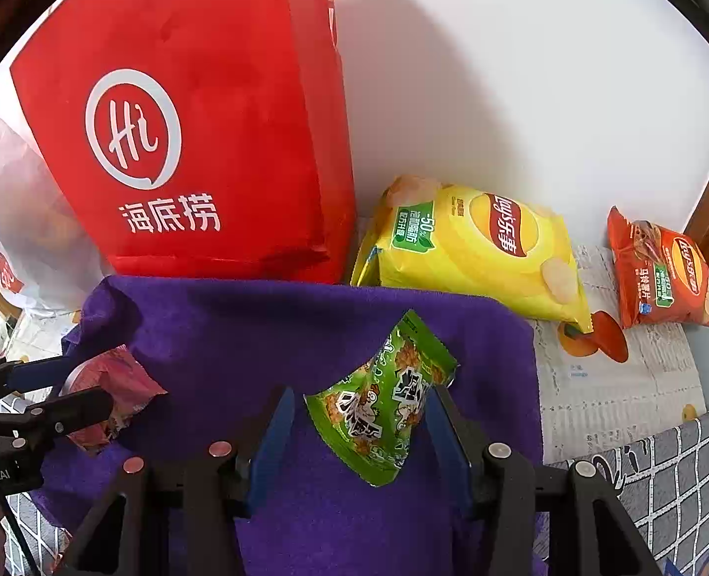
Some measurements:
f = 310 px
How far off is point <281, 492> from whoever took this picture?
Options: 8 in | 5 in
5 in
How far off is point <159, 527> from whoever took this picture?
Options: 1 in | 2 in
2 in
How far off is point <618, 303> from whoever took this picture?
Options: 8 in | 16 in
8 in
How far off is point <553, 183> from whoever took this picture?
Options: 9 in | 5 in | 17 in | 30 in
9 in
How far off is point <606, 264> from whoever took this picture?
Options: 10 in | 6 in
10 in
How far off is point <567, 327> from whoever took this picture?
Options: 2 in | 3 in | 8 in | 5 in
8 in
